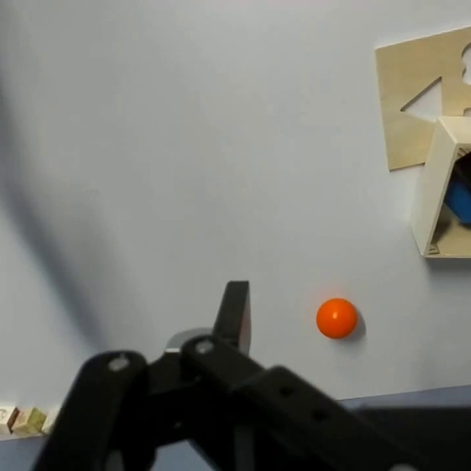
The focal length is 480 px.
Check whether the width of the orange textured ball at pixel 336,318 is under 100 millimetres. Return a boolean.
True
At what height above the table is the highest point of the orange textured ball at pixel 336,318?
Its top is 46 millimetres up.
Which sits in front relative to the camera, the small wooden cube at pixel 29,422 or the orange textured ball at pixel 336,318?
The orange textured ball is nearer the lens.
